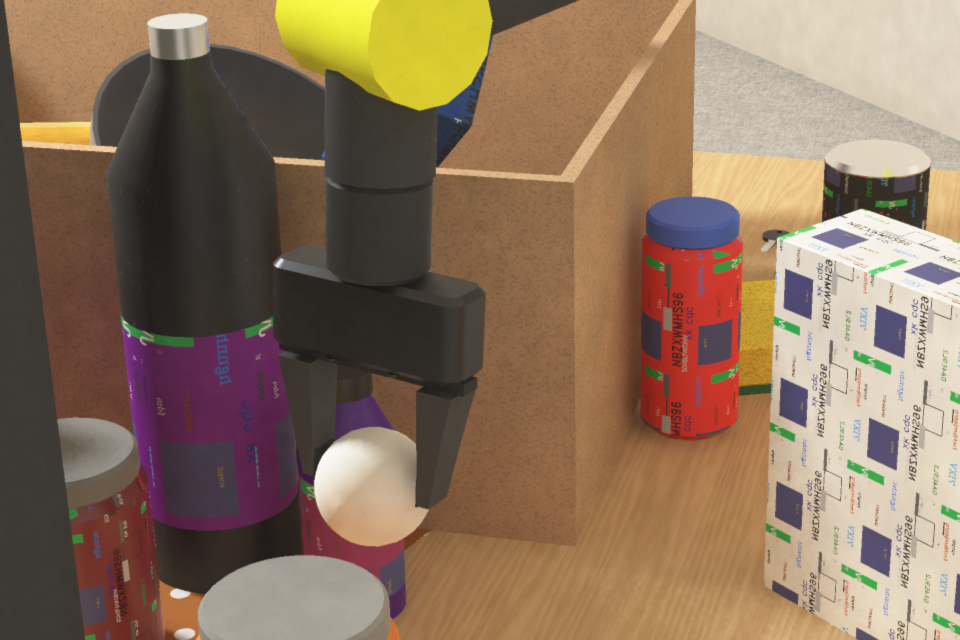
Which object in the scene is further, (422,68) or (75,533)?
(75,533)

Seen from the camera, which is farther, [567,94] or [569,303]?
[567,94]

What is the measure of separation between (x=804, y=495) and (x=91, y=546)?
1.201 ft

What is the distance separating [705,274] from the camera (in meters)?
1.169

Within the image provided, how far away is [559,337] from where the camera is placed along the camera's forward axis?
1.054m

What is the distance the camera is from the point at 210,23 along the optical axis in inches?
57.70

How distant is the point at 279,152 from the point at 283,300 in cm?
38.6

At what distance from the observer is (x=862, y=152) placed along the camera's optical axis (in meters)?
1.384

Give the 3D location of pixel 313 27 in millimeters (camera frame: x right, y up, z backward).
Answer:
(-71, 125, -830)

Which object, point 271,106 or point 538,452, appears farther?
point 271,106

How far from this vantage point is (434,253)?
1.054 metres

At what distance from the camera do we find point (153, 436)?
1.038 meters

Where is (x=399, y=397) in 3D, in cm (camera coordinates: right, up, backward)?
(-4.6, -4.4, -109.6)

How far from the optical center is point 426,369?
869 millimetres

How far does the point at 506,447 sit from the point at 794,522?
0.169m

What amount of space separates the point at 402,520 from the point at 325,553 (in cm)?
12.2

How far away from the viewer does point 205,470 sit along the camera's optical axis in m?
1.036
